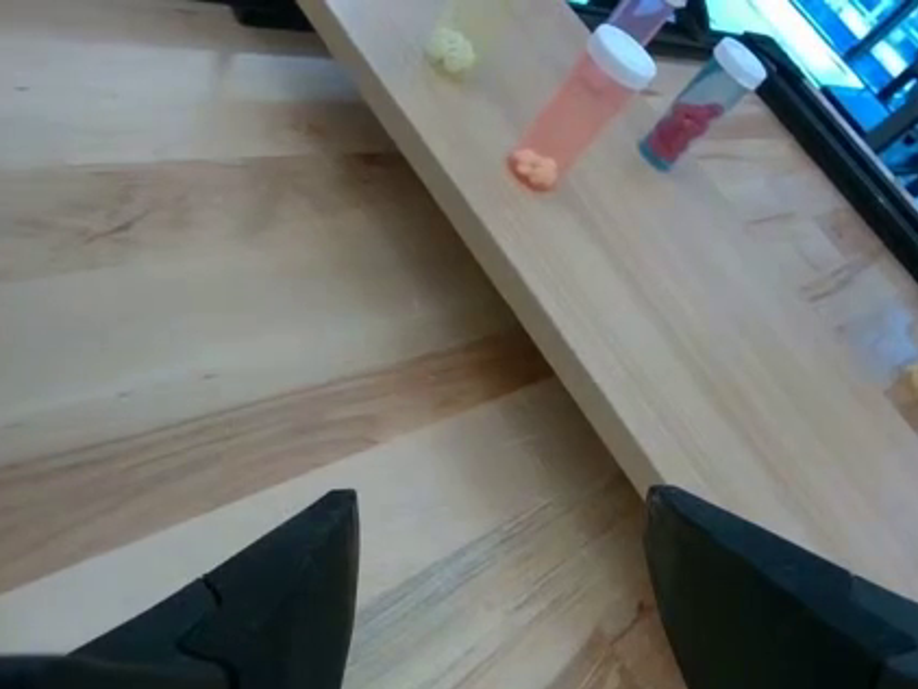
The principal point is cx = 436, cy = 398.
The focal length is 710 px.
1. How many inches is the pink bottle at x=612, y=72 from the camera along each axis? The axes are x right, y forward, z up; give signed x, y, z.
2.5, 9.9, 4.6
